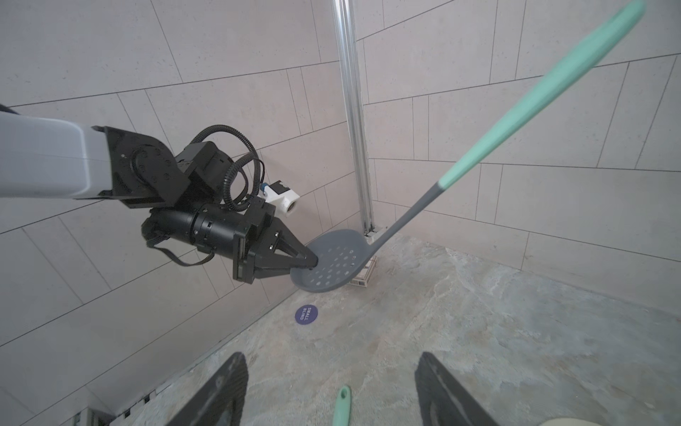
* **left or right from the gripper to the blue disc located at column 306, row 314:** left
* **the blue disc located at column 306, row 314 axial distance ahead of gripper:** 12in
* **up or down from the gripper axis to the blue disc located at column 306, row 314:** down
